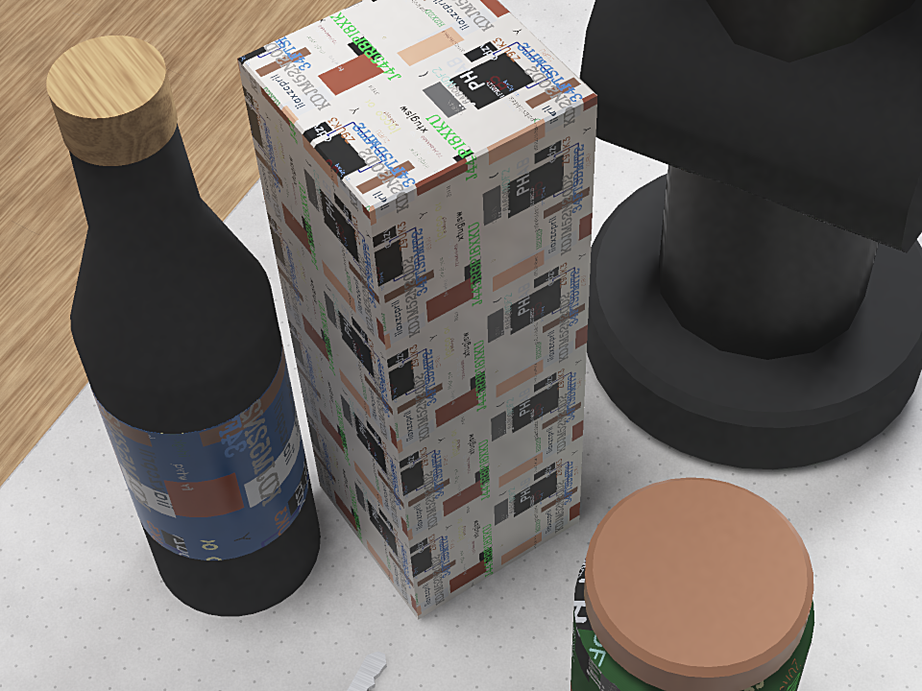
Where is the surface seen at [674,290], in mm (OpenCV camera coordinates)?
(78, -20, 597)

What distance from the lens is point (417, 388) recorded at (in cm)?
46.9

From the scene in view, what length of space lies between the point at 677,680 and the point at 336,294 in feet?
0.467

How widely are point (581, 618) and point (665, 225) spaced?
193mm

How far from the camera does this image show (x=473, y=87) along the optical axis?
0.426 metres

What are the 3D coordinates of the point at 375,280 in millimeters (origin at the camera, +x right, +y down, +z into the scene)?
(-22, -17, 425)

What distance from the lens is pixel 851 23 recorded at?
46.3 centimetres

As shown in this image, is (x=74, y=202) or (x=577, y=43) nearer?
(x=577, y=43)

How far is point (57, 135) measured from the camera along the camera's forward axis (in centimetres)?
166.3

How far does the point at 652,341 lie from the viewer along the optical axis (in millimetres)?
599

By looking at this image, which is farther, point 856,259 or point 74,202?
point 74,202

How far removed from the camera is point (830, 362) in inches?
23.25

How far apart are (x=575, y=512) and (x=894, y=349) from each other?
130 millimetres

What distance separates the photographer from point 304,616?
1.886 ft

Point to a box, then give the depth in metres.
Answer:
(433,275), 0.436 metres

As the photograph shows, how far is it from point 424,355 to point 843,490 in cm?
21.1

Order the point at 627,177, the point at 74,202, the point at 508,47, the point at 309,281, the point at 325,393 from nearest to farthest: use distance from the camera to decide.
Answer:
the point at 508,47 < the point at 309,281 < the point at 325,393 < the point at 627,177 < the point at 74,202

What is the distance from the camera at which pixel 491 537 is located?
1.842ft
